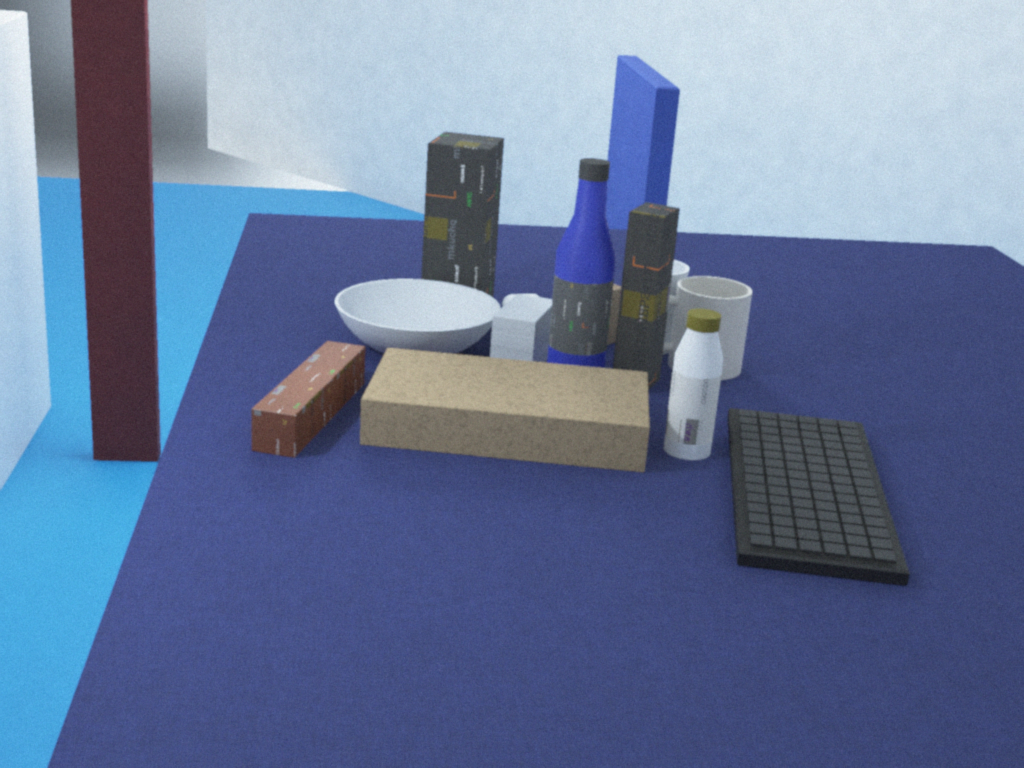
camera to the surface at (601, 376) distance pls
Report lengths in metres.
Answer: ~1.26 m
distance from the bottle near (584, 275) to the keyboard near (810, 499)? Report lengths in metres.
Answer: ~0.33 m
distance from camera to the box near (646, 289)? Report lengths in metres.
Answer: ~1.31 m
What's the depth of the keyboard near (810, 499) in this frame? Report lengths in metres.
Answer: ~1.11 m
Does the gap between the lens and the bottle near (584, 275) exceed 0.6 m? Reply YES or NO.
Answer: YES
